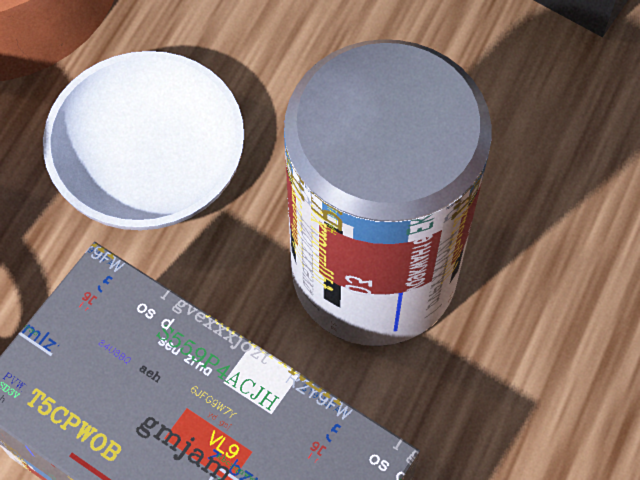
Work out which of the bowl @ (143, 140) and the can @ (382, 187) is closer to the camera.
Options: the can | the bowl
the can

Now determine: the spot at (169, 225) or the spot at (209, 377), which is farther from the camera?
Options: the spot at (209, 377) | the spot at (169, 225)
the spot at (169, 225)

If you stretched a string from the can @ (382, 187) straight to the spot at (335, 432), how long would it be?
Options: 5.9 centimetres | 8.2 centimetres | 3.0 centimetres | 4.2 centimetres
8.2 centimetres

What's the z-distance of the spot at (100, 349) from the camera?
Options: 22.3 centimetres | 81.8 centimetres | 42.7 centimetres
42.7 centimetres

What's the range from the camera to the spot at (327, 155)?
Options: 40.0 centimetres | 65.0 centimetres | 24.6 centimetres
40.0 centimetres

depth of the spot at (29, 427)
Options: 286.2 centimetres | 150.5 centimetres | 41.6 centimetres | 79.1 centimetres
41.6 centimetres

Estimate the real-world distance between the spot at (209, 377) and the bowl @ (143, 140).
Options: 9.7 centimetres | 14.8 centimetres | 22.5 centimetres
14.8 centimetres

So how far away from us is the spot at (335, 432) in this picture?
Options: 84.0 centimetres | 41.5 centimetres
41.5 centimetres

